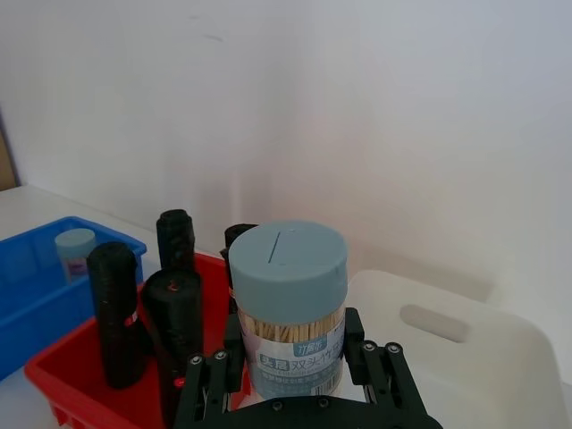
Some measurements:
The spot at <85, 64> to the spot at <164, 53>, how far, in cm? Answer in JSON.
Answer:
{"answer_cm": 18.6}
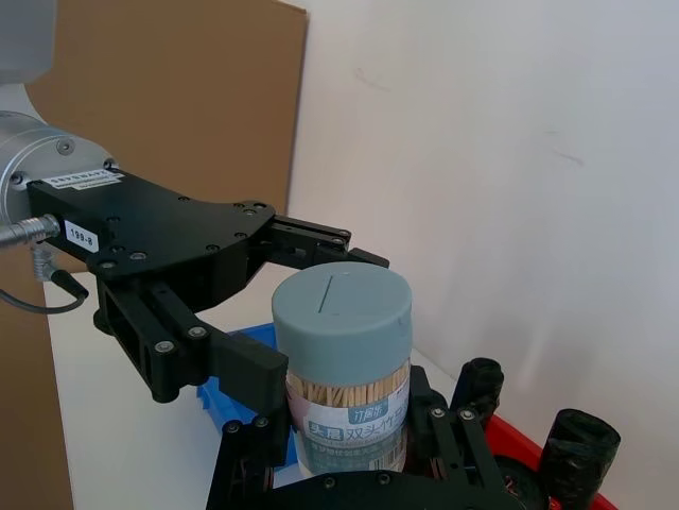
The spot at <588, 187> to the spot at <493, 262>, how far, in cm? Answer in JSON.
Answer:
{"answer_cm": 14.9}
